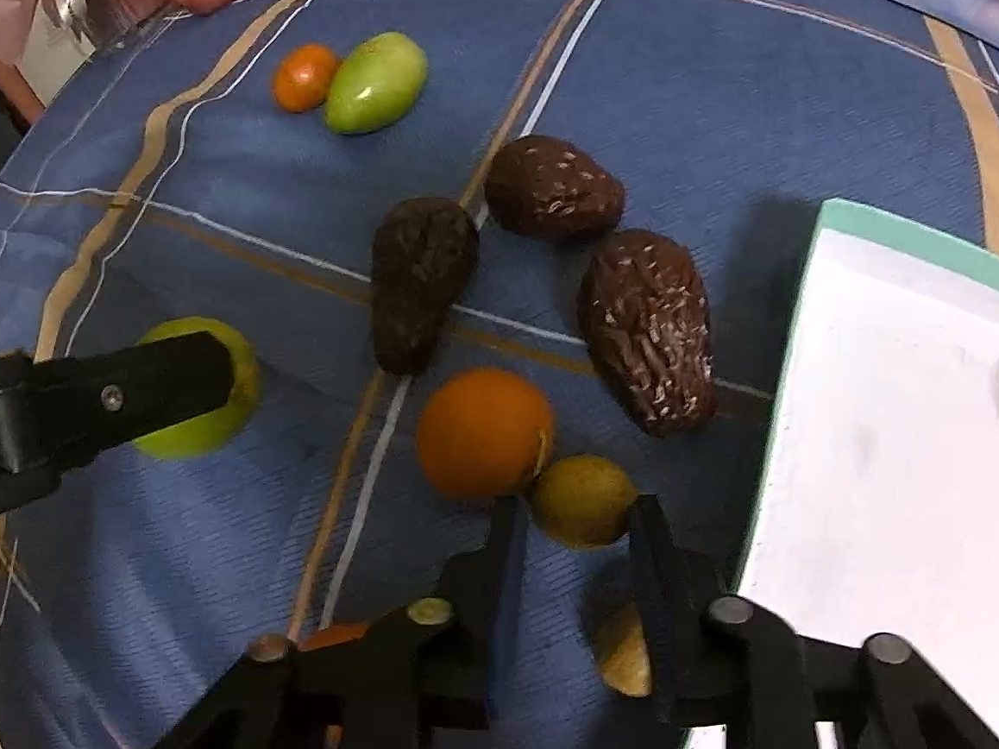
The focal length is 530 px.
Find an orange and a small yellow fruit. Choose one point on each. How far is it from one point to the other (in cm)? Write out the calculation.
Orange: pixel (485, 431), depth ≈ 12.1 cm
Small yellow fruit: pixel (581, 497), depth ≈ 12.1 cm
Offset across the image ≈ 2.7 cm
Depth offset = 12.1 - 12.1 = 0.0 cm
Total distance = sqrt(offset across the image^2 + depth offset^2) = sqrt(2.7^2 + 0.0^2) = 2.7 cm
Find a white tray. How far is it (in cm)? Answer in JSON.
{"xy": [997, 477], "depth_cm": 12.9}
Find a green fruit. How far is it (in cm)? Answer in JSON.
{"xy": [380, 80], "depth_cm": 17.9}
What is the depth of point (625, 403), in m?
0.142
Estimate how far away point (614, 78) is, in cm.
19.7
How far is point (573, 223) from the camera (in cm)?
15.7
